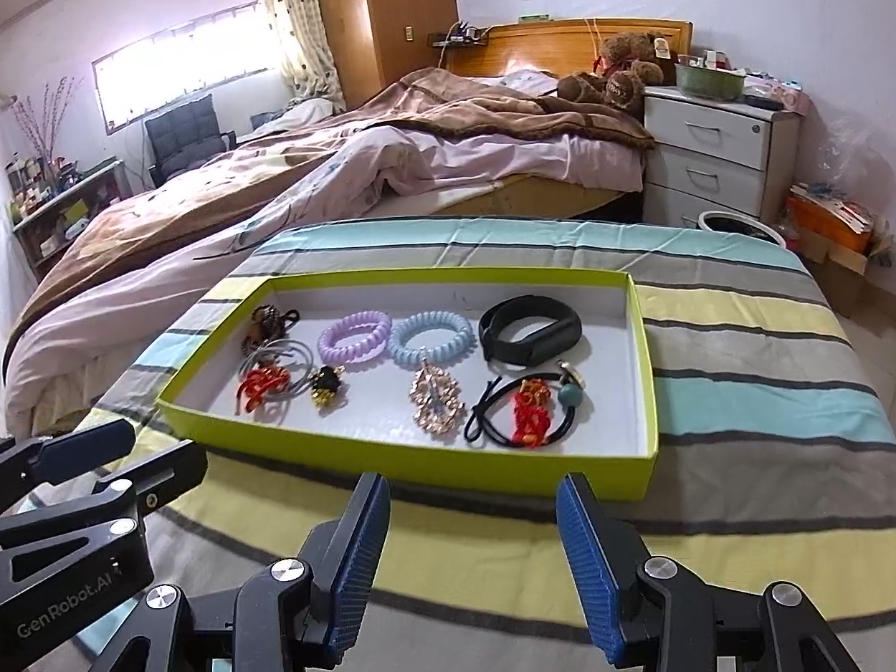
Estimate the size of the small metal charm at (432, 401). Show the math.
Actual size ≈ 3.3 cm
Endpoints: (416, 423), (451, 377)
Size in pixels = √((451 - 416)² + (423 - 377)²) = 58 px
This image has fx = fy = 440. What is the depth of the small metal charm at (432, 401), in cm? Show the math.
Distance from the camera = focal length × actual size / size in pixels = 440 × 3.3 / 58 = 25.0 cm
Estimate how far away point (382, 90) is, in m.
1.964
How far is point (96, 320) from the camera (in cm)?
52.5
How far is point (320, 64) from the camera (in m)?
2.202
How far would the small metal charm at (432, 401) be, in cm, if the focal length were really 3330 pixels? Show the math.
Distance from the camera = focal length × actual size / size in pixels = 3330 × 3.3 / 58 = 189.5 cm
